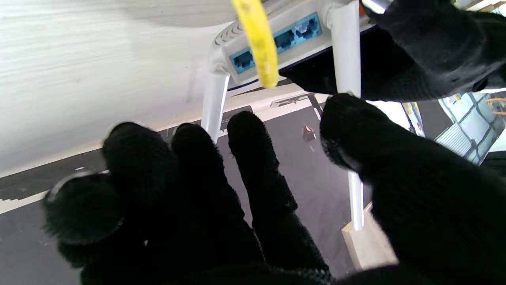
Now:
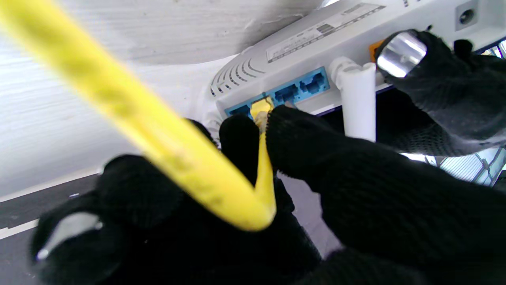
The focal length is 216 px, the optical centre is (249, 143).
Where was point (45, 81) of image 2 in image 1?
[66, 36]
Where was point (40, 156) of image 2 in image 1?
[51, 123]
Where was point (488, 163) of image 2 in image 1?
[476, 143]
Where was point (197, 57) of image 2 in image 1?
[200, 21]
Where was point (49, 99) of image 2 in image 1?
[66, 57]
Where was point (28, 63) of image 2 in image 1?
[54, 16]
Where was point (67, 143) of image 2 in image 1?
[77, 109]
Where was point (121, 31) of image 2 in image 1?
out of view
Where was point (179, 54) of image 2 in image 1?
[184, 16]
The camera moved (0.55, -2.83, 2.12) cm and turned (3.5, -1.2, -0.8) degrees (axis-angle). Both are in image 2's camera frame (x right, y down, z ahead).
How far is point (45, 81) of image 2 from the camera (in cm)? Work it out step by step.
Same point in image 1: (66, 36)
Lens distortion: small
Corrected for the turn = (66, 36) rotated by (-3.5, 1.2, 0.8) degrees = (80, 51)
Parallax in x = 80 − 45 = 35 px
Pixels from centre = 80 − 249 = -169 px
Depth = (focal length × move right − pixels from centre × move ahead) ÷ parallax = (216 × 0.55 − (-169) × 2.12) ÷ 35 = (118.8 − (-358.28)) ÷ 35 = 477.08 ÷ 35 = 13.6 cm
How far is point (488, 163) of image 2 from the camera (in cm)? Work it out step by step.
Same point in image 1: (476, 143)
Lens distortion: too large to triangulate
Depth by eye ≈ 164.9 cm
